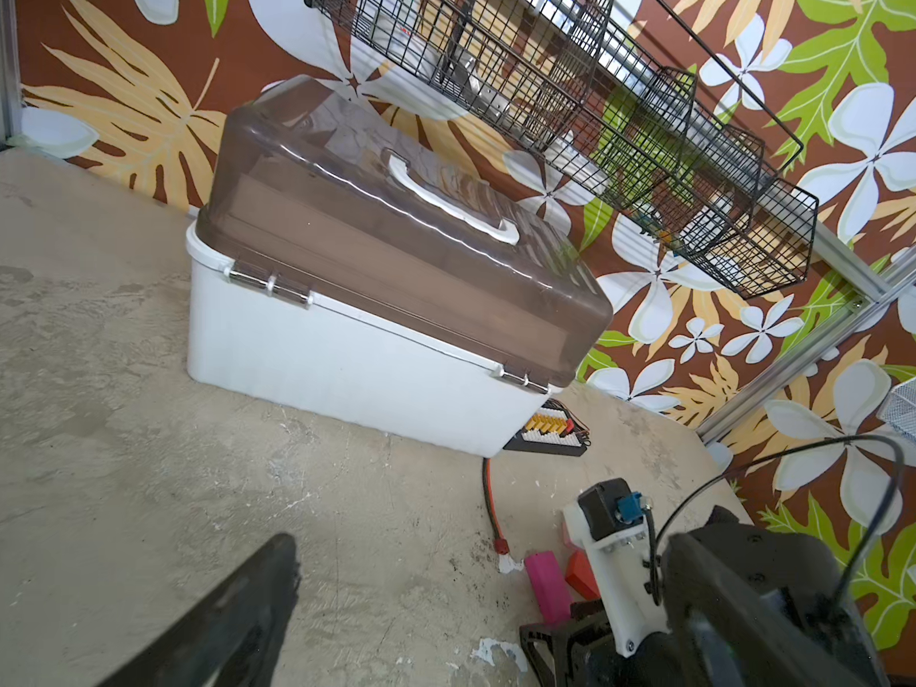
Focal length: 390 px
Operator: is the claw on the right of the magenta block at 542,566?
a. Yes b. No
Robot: b
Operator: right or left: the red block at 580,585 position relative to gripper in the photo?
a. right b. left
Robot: a
